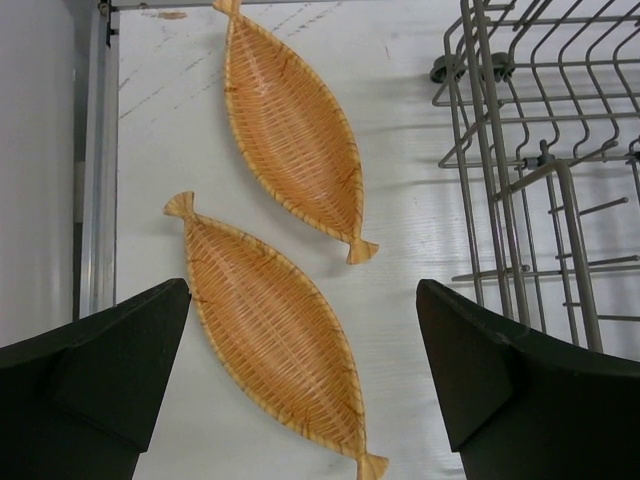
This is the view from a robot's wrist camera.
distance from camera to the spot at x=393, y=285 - 39.0 centimeters
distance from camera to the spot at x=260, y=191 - 40.0 centimeters
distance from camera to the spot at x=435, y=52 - 43.3 centimeters
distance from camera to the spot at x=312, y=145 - 40.0 centimeters
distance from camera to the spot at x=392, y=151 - 41.2 centimeters
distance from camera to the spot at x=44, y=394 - 7.0 centimeters
